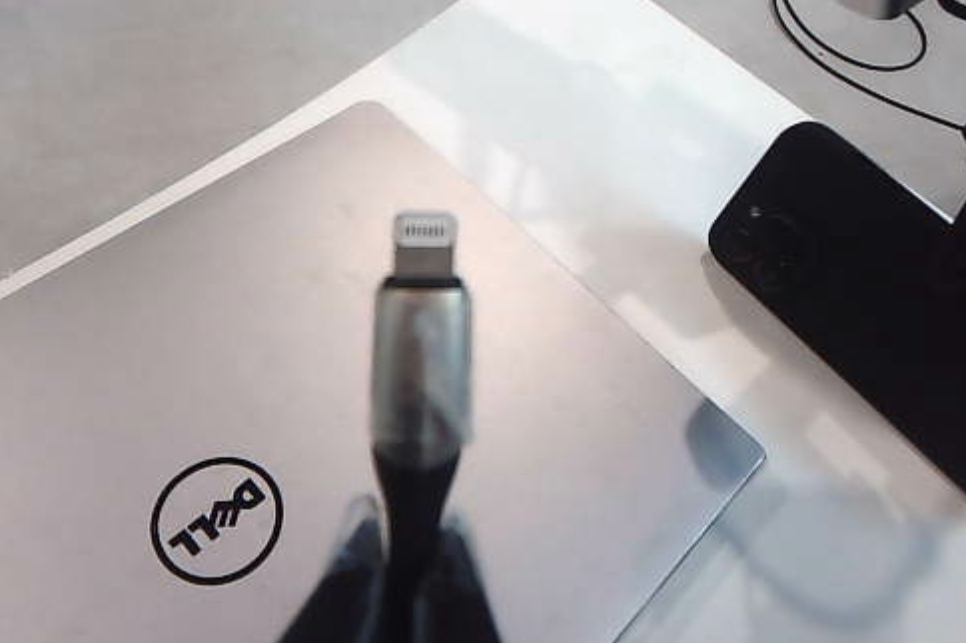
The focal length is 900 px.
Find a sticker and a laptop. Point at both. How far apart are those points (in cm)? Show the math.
Sticker: at (218, 516), depth ≈ 28.9 cm
Laptop: at (110, 472), depth ≈ 29.2 cm
Gap across the image ≈ 3.8 cm
Depth gap = 29.2 - 28.9 = 0.3 cm
Straight-line distance = sqrt(gap across the image^2 + depth gap^2) = sqrt(3.8^2 + 0.3^2) = 3.8 cm
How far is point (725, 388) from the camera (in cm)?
37.5
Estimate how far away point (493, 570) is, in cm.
29.4
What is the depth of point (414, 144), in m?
0.401
